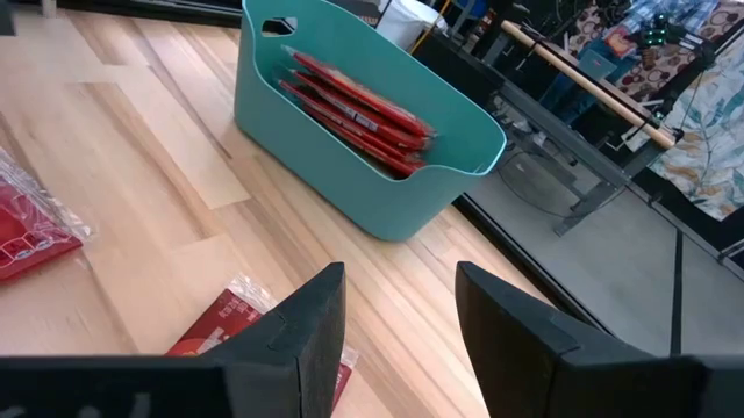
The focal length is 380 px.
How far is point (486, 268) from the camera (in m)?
0.441
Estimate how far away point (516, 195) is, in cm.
260.7
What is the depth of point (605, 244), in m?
2.748
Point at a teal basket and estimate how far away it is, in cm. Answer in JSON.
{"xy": [388, 204], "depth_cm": 34.6}
